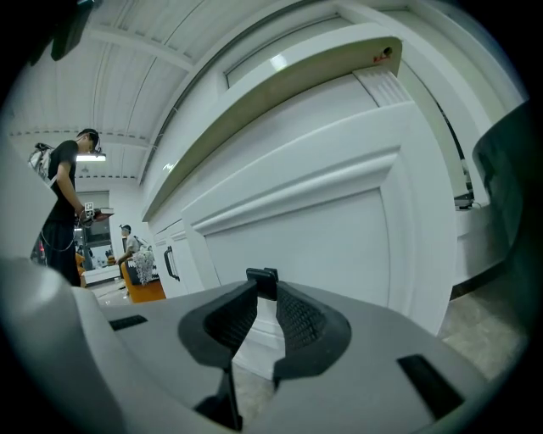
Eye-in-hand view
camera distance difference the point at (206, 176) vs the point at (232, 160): 1.5 inches
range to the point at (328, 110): 4.5 inches
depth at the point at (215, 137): 7.3 inches
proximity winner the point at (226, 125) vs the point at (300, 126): the point at (300, 126)
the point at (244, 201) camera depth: 4.8 inches
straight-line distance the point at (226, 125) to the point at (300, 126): 4.4 inches
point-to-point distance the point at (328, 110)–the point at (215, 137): 6.8 inches
